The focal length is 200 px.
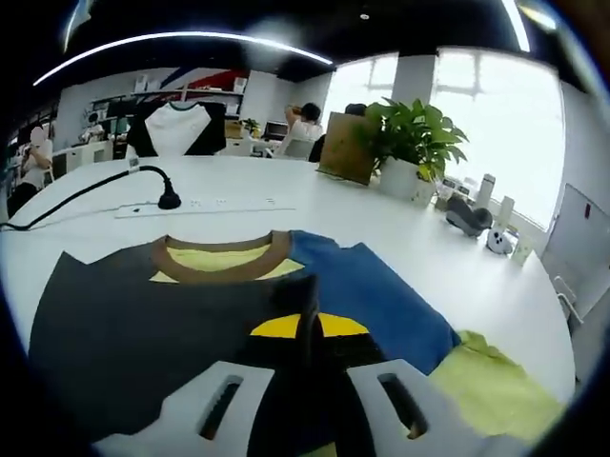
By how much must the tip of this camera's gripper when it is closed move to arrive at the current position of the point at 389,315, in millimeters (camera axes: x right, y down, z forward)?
(62, 18, 9)

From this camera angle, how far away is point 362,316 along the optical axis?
0.13m

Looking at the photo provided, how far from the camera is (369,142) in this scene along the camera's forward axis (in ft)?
2.12

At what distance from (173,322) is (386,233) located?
0.994 ft

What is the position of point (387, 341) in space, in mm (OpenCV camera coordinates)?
(51, 78, 111)

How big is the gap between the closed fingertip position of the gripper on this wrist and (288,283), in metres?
0.03

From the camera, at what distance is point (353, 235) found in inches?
10.85

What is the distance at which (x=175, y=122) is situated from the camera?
0.65 m

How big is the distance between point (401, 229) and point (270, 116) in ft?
16.71

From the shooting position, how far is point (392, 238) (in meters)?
0.29

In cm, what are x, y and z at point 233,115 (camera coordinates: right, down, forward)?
(-181.4, -257.2, 392.4)

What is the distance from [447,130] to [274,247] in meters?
0.65

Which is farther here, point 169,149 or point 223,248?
point 169,149

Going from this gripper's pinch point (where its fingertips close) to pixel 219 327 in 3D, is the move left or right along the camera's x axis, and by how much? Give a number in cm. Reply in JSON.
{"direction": "left", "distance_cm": 5.3}

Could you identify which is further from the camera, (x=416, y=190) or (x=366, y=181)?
(x=366, y=181)

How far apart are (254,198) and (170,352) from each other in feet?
0.95

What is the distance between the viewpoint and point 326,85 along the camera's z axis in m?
3.53

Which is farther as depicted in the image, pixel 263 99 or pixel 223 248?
pixel 263 99

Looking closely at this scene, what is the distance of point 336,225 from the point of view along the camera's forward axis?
0.975 feet

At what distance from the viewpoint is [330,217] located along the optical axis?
0.32 metres

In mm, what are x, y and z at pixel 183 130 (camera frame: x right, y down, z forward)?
(-562, -416, 675)

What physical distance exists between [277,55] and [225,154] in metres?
2.93

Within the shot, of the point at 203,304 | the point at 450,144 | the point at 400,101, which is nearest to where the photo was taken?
the point at 203,304

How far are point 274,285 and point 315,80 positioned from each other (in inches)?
199.40

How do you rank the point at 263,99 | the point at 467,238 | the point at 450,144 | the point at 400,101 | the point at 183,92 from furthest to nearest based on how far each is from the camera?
the point at 263,99
the point at 183,92
the point at 400,101
the point at 450,144
the point at 467,238

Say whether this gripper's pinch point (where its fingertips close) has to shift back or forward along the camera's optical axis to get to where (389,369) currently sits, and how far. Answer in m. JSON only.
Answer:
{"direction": "back", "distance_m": 0.073}

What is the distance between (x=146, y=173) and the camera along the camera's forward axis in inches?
14.42
